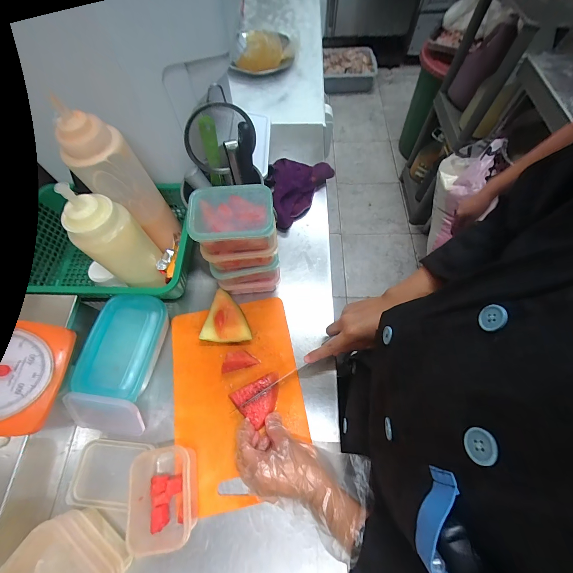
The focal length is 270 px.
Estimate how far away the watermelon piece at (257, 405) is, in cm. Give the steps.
Edges: (230, 400), (277, 376)
Actual span ~ 8.2 cm
Apparent span = sqrt((277 - 230)**2 + (400 - 376)**2) = 53 px
Depth = focal length * actual span / apparent span = 270 * 8.2 / 53 = 41.8 cm
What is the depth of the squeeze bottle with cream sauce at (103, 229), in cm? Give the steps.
Edges: (54, 190), (165, 279)
Actual span ~ 20.5 cm
Apparent span = sqrt((165 - 54)**2 + (279 - 190)**2) = 142 px
Depth = focal length * actual span / apparent span = 270 * 20.5 / 142 = 39.0 cm
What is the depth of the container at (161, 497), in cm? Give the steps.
Edges: (162, 447), (161, 554)
Actual span ~ 14.3 cm
Apparent span = sqrt((162 - 161)**2 + (554 - 447)**2) = 107 px
Depth = focal length * actual span / apparent span = 270 * 14.3 / 107 = 36.1 cm
